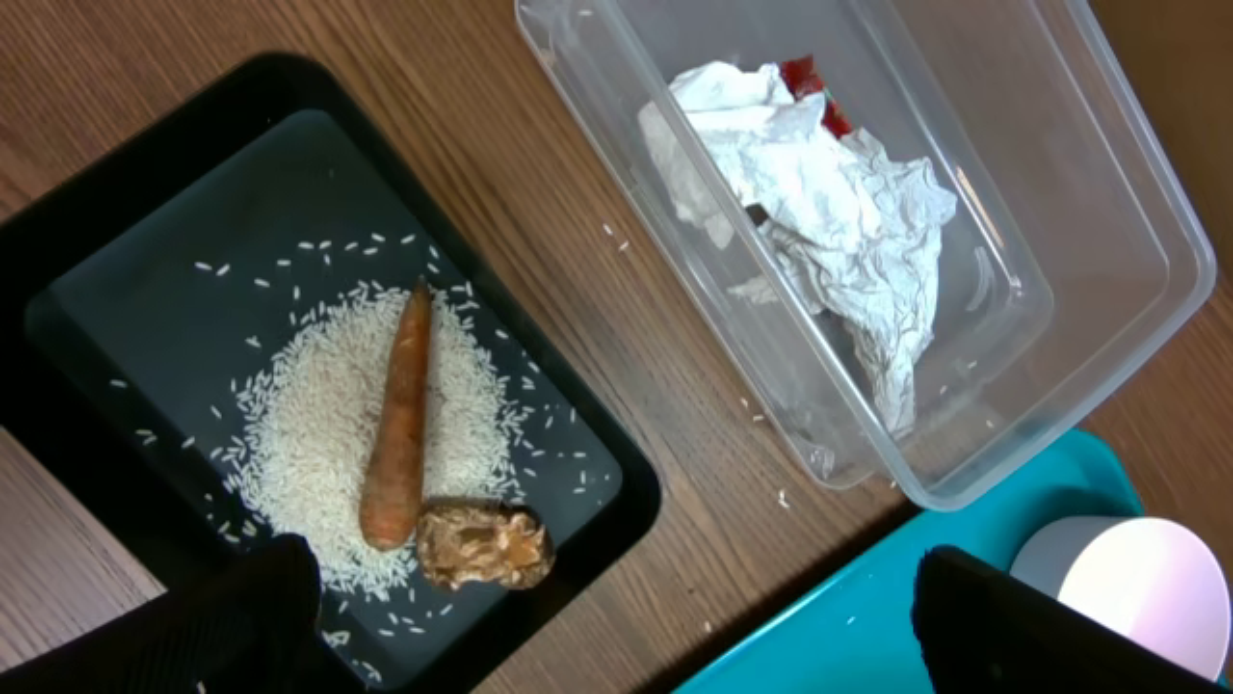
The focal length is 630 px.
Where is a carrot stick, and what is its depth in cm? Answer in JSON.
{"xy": [395, 434], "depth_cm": 28.4}
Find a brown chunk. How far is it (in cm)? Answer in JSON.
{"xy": [484, 546], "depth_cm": 29.7}
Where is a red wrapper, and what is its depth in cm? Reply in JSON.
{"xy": [808, 83], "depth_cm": 31.8}
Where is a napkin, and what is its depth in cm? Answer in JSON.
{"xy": [829, 193], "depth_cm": 29.9}
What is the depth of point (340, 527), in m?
0.303
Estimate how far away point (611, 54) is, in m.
0.272
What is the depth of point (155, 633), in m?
0.064
